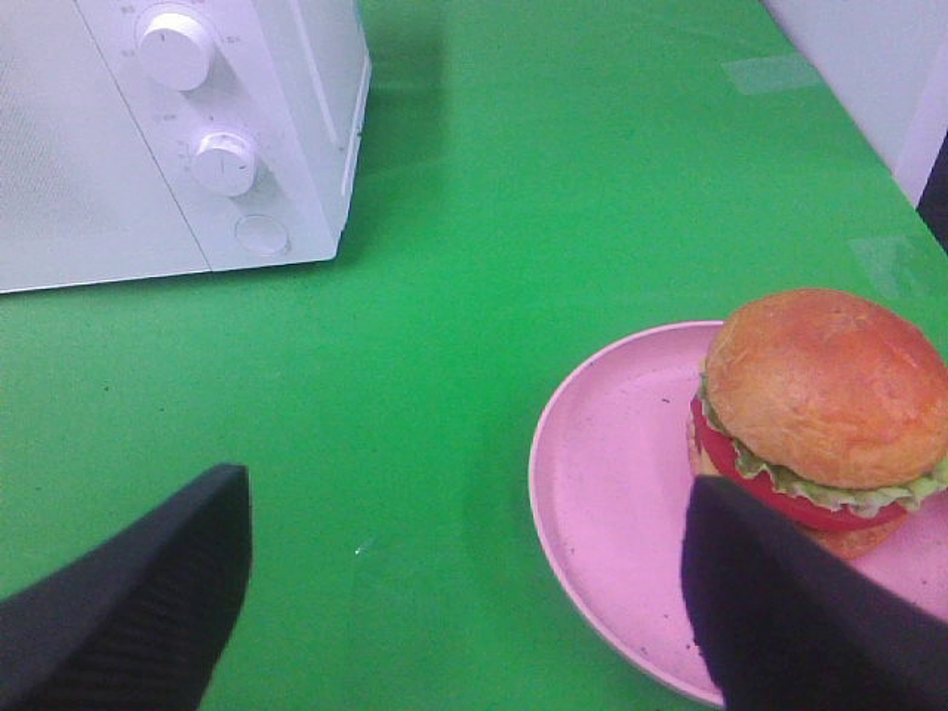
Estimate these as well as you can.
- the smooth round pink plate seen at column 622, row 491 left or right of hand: right
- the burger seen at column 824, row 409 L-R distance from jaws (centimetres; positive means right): 13.1
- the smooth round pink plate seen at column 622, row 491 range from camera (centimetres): 37.7
